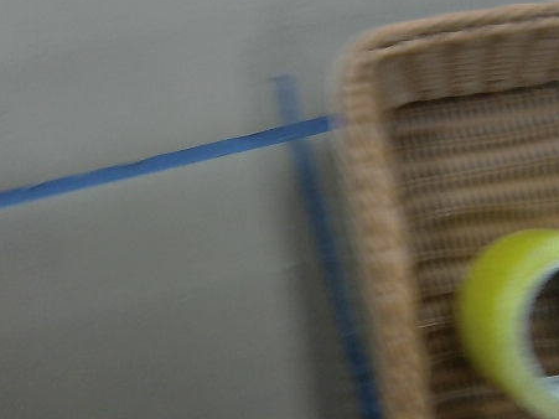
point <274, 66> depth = 0.355 meters
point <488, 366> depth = 0.309 meters
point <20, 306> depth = 0.342 meters
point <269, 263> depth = 0.347 meters
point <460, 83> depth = 0.339 meters
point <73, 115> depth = 0.347 meters
